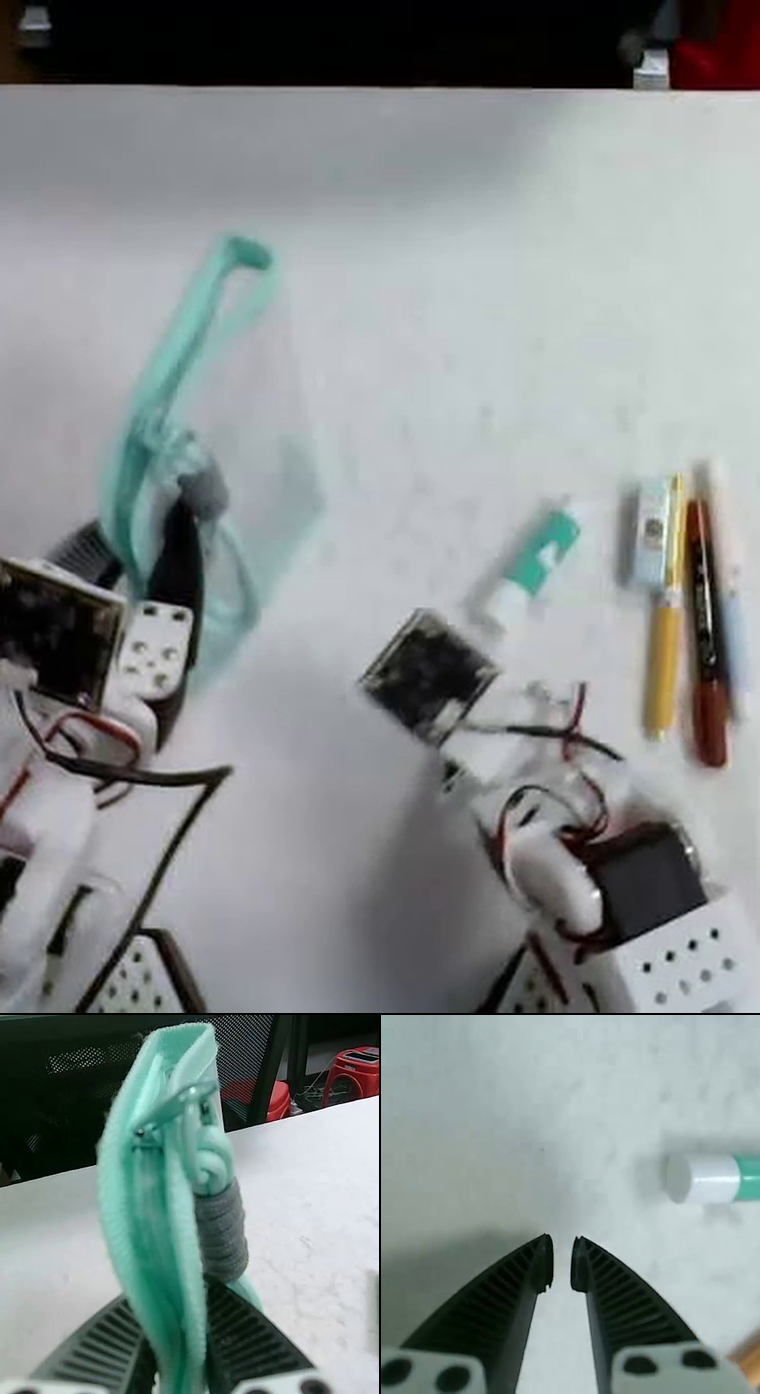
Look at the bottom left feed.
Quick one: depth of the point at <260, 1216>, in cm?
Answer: About 36 centimeters.
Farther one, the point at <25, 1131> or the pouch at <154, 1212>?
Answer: The point at <25, 1131>.
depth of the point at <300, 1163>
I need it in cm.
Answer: About 43 centimeters.
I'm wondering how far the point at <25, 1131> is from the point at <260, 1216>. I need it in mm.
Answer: About 412 millimeters.
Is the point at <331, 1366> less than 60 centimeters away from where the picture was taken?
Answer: Yep.
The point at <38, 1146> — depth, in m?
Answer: About 0.59 meters.
